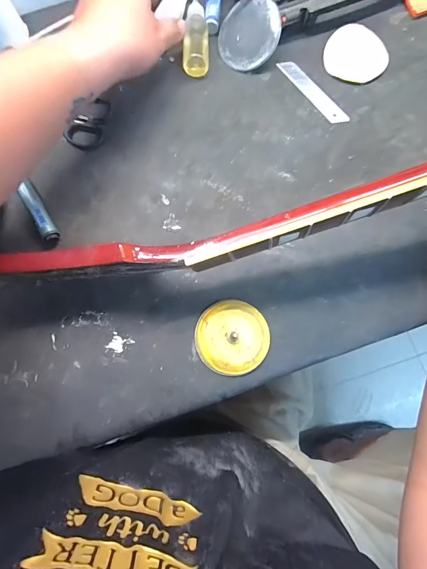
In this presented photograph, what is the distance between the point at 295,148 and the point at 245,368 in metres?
0.245

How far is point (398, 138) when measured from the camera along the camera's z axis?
354 millimetres

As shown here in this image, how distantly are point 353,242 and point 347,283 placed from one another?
4.6 cm

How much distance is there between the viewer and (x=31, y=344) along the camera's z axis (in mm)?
323

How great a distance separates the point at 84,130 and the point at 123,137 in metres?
0.043

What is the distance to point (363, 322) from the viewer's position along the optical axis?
0.319 metres

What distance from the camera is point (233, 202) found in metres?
0.348

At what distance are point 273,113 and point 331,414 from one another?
3.167ft

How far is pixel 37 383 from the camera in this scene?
0.314 m

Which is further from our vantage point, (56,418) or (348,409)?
(348,409)

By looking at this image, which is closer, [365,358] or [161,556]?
[161,556]

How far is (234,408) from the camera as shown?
0.439m

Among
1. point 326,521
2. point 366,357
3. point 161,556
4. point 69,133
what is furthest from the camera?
point 366,357

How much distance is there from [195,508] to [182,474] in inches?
1.46

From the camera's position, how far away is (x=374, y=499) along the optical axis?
42.5 centimetres

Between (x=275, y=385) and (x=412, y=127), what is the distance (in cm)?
36.6

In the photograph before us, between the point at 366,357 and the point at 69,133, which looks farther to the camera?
the point at 366,357

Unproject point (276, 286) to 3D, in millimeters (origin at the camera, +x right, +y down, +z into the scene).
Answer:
(65, 2, 327)

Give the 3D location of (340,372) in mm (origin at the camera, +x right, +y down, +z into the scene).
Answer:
(418, 290, 1051)

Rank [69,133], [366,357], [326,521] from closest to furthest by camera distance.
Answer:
[326,521] → [69,133] → [366,357]

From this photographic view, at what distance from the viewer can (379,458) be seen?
20.83 inches

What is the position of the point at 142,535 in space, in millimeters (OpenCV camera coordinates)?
(-46, 163, 207)

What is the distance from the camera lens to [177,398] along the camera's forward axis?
311 mm
